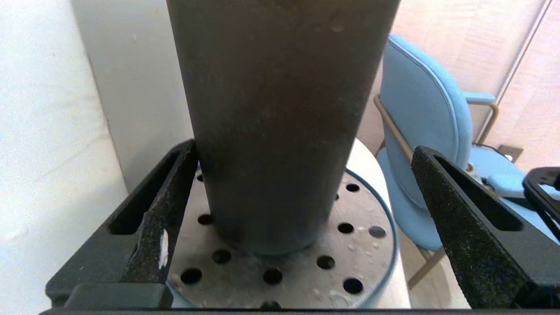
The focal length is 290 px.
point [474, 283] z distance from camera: 3.6 in.
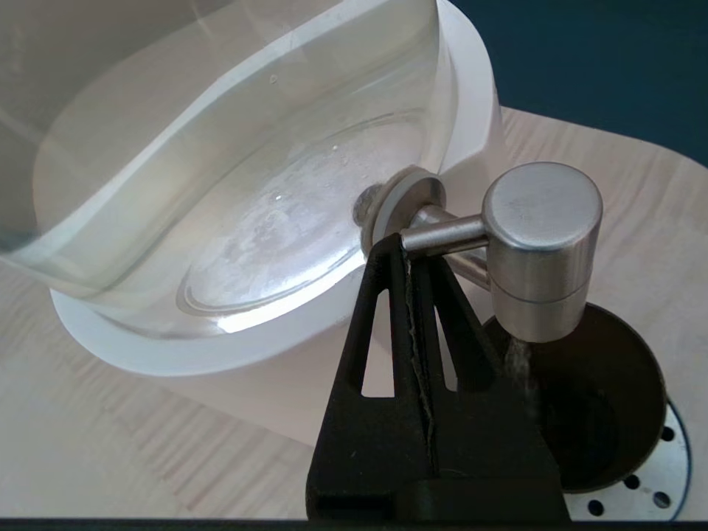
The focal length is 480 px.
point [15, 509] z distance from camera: 17.5 in.
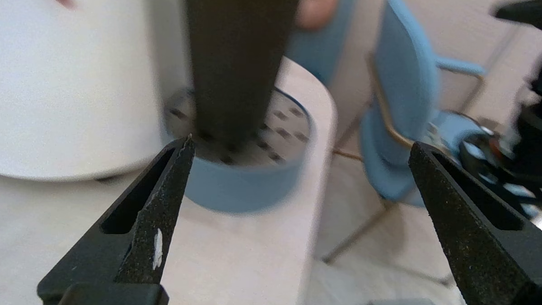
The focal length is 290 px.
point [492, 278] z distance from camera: 2.8 in.
